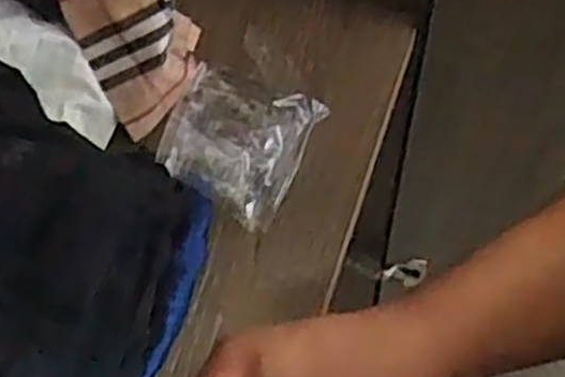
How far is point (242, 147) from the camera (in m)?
0.507
